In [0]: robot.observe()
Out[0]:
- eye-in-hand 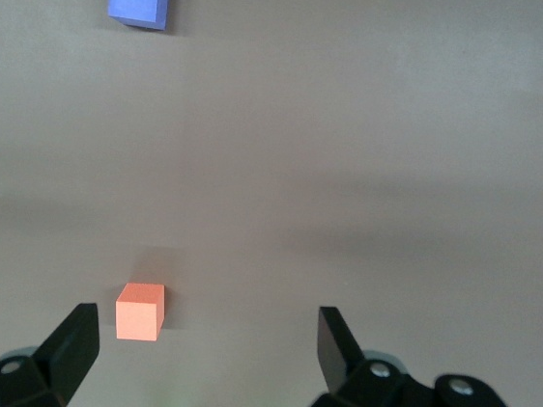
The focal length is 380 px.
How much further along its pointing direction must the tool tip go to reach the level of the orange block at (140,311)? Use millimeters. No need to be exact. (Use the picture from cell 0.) 371 mm.
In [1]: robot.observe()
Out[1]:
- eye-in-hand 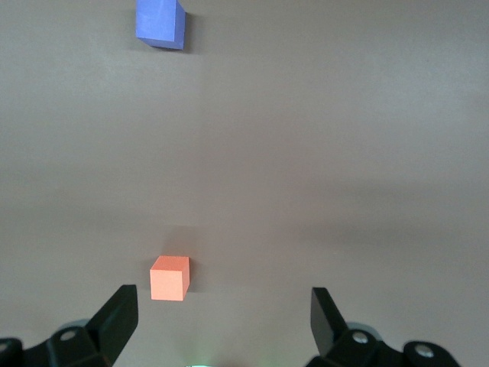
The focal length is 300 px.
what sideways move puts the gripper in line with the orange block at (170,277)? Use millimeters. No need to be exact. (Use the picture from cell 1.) Left by 128 mm.
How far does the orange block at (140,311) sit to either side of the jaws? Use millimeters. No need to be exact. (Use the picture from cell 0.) Left by 128 mm.
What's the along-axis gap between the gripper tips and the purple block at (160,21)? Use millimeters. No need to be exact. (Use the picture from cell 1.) 314 mm.
